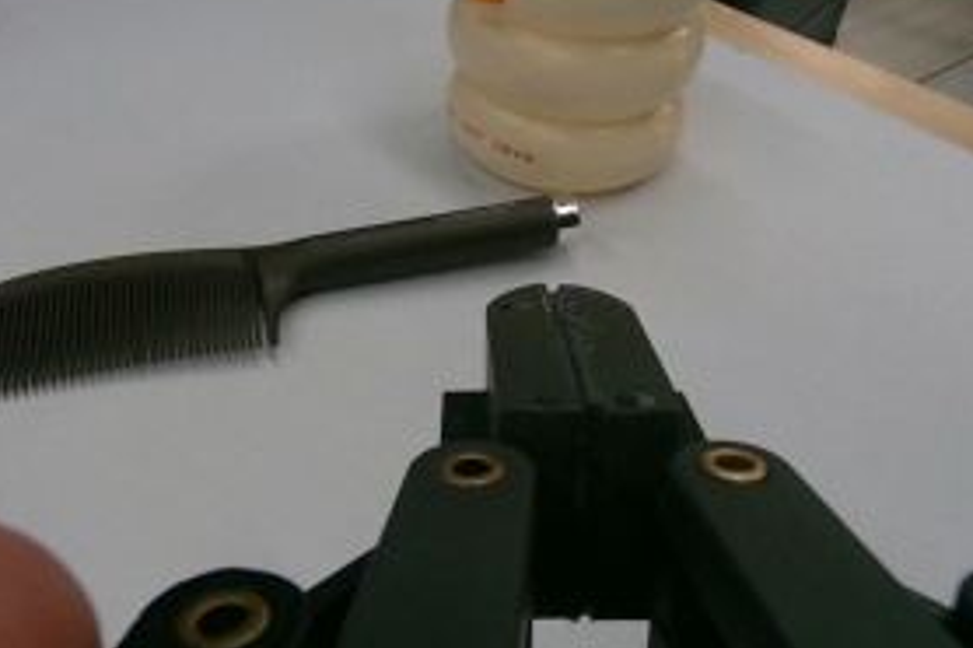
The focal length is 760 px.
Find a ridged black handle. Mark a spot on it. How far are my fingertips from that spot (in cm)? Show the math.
Where the fingertips would meet: pixel (559, 411), depth ≈ 11.2 cm
Ridged black handle: pixel (453, 239), depth ≈ 26.6 cm
Ahead = object depth − fingertip depth = 26.6 − 11.2 = 15.4 cm
Right of the fingertips ≈ -2.5 cm
Down from the fingertips ≈ -5.1 cm
Straight-line distance = √(ahead² + right² + down²) = √(15.4² + (-2.5)² + (-5.1)²) = 16.4 cm
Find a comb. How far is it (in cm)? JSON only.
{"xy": [85, 320], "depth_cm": 24.0}
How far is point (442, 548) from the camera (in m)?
0.064
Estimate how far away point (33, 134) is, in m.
0.322
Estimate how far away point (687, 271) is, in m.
0.287
